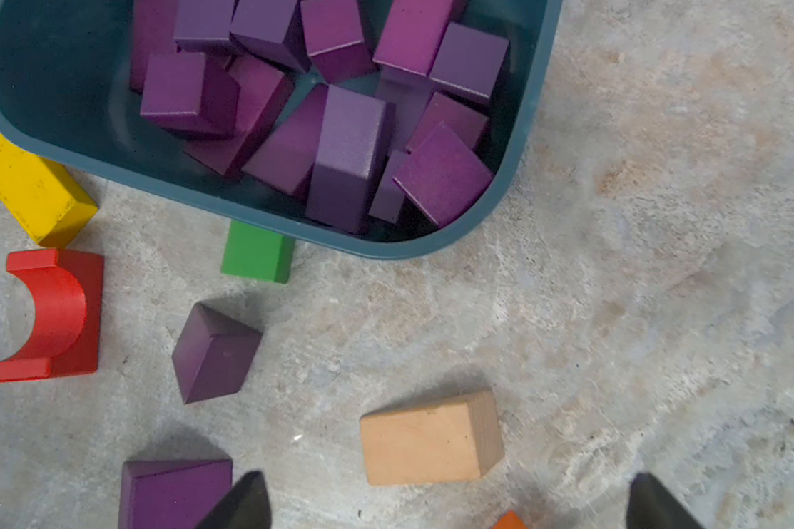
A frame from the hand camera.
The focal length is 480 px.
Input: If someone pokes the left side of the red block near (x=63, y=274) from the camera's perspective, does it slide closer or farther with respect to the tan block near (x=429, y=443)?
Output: Closer.
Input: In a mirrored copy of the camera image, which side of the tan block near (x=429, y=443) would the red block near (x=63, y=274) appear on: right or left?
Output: Right.
